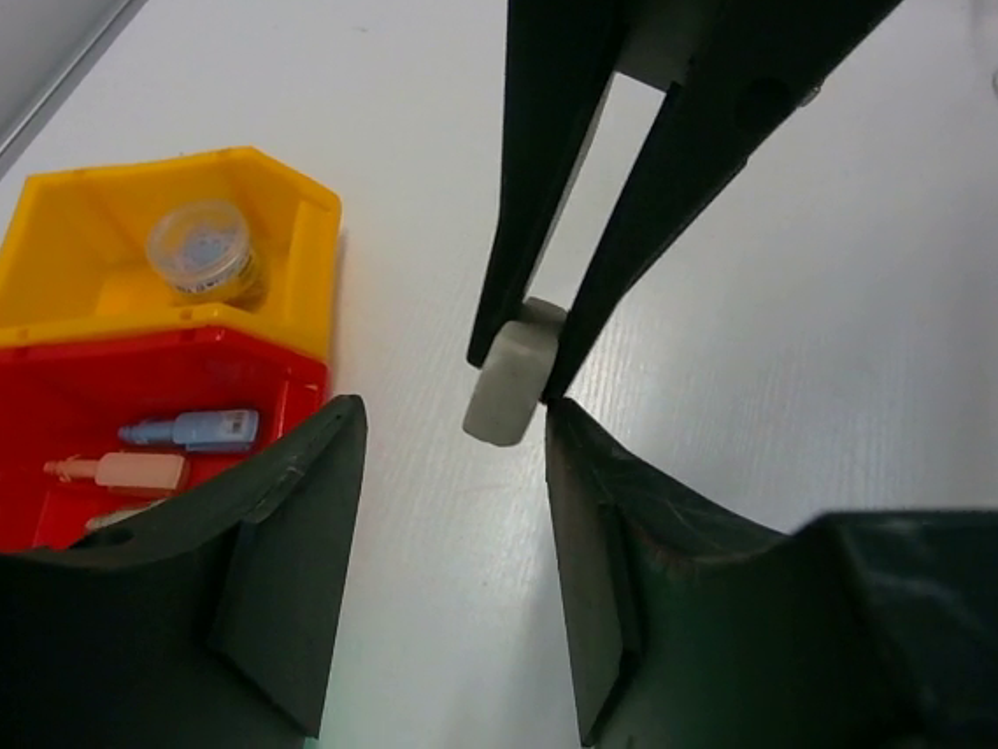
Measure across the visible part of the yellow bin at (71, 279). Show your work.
Real span ≈ 18.2 cm
Edges: (1, 245), (336, 255)
Span in the image = √((336 - 1)² + (255 - 245)²) = 335 px
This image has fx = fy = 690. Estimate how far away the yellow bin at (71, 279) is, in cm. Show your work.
Distance from the camera = focal length × real span / span in the image = 690 × 18.2 / 335 = 37.5 cm
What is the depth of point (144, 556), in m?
0.063
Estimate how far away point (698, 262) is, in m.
0.413
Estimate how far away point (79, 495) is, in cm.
37.9
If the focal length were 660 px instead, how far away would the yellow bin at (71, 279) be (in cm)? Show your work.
Distance from the camera = focal length × real span / span in the image = 660 × 18.2 / 335 = 35.9 cm
